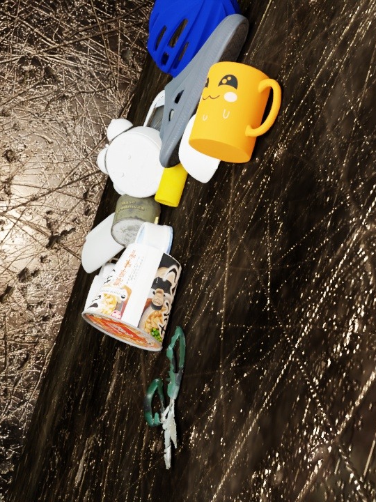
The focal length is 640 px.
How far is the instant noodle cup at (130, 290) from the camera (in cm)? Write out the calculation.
Opposite edges: (151, 247), (118, 340)
Physical size across the view ≈ 14.1 cm
Size in the image = √((151 - 118)² + (340 - 247)²) = 99 px
Distance = focal length · physical size / size in the image = 640 · 14.1 / 99 = 91.2 cm
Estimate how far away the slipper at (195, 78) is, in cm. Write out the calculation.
Opposite edges: (241, 14), (159, 160)
Physical size across the view ≈ 26.6 cm
Size in the image = √((241 - 159)² + (160 - 14)²) = 167 px
Distance = focal length · physical size / size in the image = 640 · 26.6 / 167 = 101.9 cm
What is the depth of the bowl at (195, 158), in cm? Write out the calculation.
Opposite edges: (185, 126), (212, 176)
Physical size across the view ≈ 8.5 cm
Size in the image = √((212 - 185)² + (176 - 126)²) = 57 px
Distance = focal length · physical size / size in the image = 640 · 8.5 / 57 = 95.4 cm
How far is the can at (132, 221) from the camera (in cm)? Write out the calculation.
Opposite edges: (125, 194), (125, 247)
Physical size across the view ≈ 10.2 cm
Size in the image = 247 - 194 = 53 px
Distance = focal length · physical size / size in the image = 640 · 10.2 / 53 = 123.2 cm
